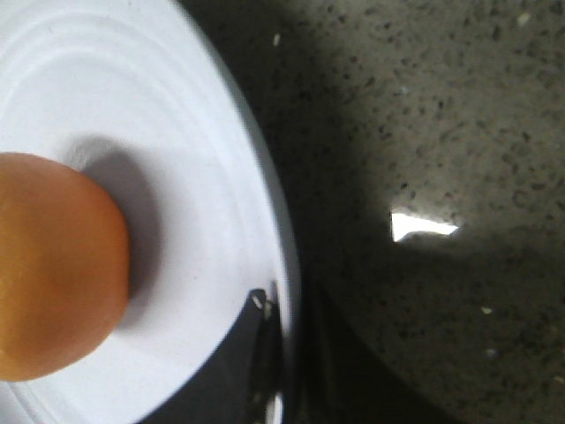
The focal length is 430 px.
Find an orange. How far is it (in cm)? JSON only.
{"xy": [64, 231], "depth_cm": 12.7}
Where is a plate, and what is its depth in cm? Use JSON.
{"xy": [116, 90], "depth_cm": 14.8}
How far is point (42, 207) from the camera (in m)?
0.125
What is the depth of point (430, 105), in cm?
11.5
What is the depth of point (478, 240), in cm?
11.2
